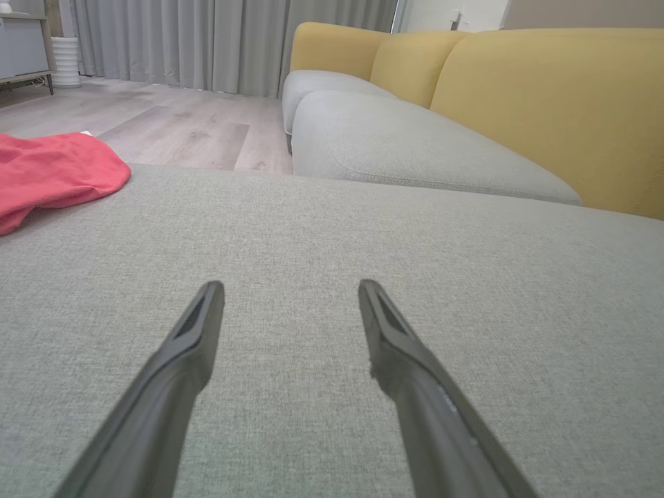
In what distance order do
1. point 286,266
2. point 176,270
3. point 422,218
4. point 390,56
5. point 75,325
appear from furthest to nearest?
1. point 390,56
2. point 422,218
3. point 286,266
4. point 176,270
5. point 75,325

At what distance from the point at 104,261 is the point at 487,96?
131.7cm

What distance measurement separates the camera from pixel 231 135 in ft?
6.40

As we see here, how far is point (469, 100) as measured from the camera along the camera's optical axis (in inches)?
51.98

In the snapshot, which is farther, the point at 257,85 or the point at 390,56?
the point at 257,85

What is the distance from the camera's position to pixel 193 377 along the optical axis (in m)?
0.07

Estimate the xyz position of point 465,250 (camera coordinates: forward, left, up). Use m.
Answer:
(0.312, -0.115, -0.001)

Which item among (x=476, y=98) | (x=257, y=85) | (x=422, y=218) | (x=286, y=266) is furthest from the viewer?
(x=257, y=85)

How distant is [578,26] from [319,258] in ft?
5.13

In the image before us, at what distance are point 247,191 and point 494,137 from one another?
1.04 meters

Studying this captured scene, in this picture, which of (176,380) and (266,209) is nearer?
(176,380)

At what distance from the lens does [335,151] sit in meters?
0.74

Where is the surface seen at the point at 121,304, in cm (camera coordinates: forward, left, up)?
(18.8, 12.7, -3.4)

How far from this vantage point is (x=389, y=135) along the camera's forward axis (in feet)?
2.66

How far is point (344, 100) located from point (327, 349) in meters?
1.19

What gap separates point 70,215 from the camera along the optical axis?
0.868 ft

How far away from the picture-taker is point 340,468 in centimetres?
14.3

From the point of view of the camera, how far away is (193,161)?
1.47 m

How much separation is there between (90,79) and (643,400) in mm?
4003

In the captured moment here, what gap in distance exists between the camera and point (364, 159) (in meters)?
0.68

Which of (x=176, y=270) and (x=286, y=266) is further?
(x=286, y=266)

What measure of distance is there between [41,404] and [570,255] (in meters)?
0.42

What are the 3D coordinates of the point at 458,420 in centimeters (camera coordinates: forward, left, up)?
(6.4, -2.3, -3.2)
